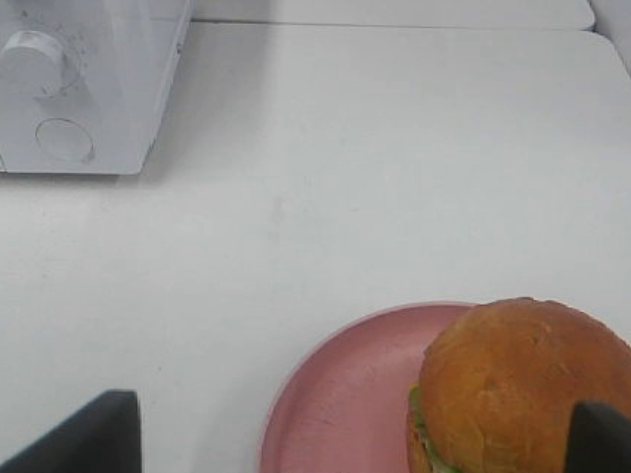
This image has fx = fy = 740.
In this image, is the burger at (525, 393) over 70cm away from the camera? Nope.
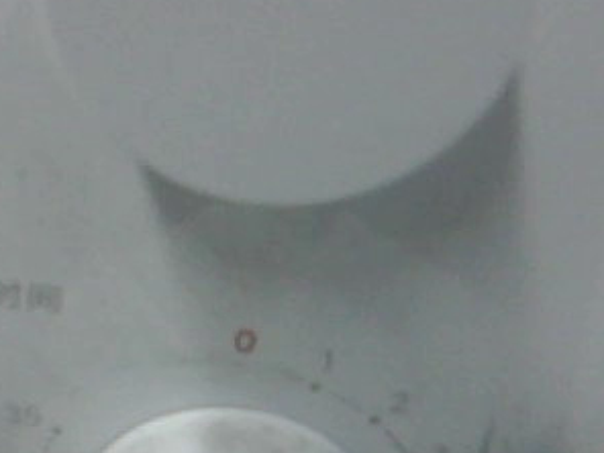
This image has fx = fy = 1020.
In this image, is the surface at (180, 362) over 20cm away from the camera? Nope.
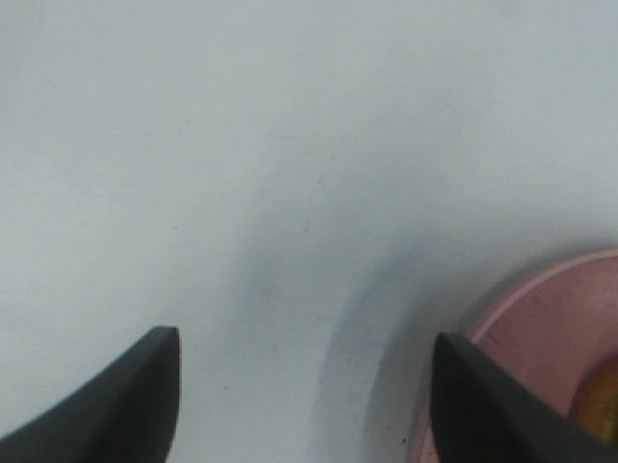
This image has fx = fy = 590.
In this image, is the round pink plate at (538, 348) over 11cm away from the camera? Yep.
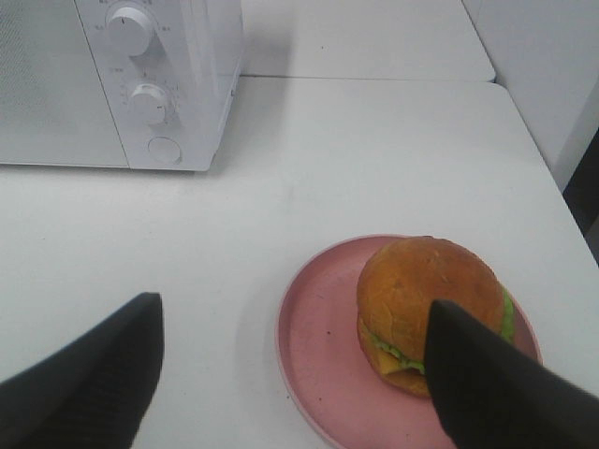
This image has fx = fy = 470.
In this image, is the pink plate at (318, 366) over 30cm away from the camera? Yep.
